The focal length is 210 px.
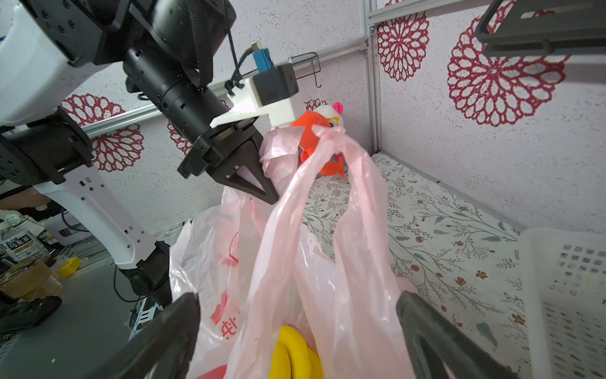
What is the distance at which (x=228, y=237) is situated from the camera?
0.853ft

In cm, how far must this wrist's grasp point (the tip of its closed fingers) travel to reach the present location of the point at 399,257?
43.4

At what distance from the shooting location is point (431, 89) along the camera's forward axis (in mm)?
568

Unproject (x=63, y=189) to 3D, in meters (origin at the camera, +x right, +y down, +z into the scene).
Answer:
(-0.370, 0.006, 0.330)

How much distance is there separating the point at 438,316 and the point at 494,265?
1.510ft

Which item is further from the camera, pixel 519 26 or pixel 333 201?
pixel 333 201

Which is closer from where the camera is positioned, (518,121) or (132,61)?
(132,61)

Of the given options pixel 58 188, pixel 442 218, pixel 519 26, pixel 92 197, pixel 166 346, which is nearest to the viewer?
pixel 166 346

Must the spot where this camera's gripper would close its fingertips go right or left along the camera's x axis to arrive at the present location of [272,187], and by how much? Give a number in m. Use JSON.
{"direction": "left", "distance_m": 0.034}

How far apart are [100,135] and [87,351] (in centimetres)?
50.2

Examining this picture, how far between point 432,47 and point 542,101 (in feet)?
0.84

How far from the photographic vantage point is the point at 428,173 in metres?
0.68

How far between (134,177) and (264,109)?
0.69 meters

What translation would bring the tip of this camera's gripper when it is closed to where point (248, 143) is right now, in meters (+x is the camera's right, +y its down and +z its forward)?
(-0.057, -0.094, 0.137)

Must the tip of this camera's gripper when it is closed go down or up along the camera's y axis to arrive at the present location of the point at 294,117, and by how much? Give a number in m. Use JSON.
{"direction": "up", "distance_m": 0.110}

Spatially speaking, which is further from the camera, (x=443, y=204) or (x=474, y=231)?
(x=443, y=204)

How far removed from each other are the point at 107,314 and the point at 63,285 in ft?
0.97

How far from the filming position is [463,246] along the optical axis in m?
0.44

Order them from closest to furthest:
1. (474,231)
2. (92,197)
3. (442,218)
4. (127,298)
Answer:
(92,197) < (474,231) < (442,218) < (127,298)

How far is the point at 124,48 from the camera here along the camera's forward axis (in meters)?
0.21

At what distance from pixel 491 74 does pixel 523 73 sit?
5.4cm

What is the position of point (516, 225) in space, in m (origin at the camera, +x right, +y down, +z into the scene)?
(0.466, 0.082, 0.456)

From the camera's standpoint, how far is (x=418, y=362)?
84 mm

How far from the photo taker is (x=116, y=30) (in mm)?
190

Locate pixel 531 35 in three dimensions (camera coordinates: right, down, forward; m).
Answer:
(0.303, -0.183, 0.277)

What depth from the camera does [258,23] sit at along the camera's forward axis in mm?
599

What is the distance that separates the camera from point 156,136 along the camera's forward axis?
64.5 cm
